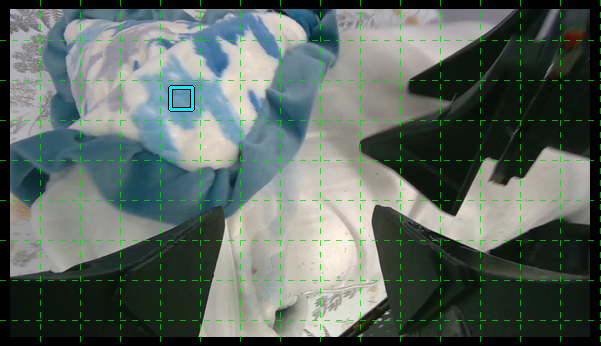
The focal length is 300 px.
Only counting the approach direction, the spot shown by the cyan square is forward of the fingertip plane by 6.9 centimeters.
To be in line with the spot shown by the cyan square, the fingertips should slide 7.0 centimeters to the left.
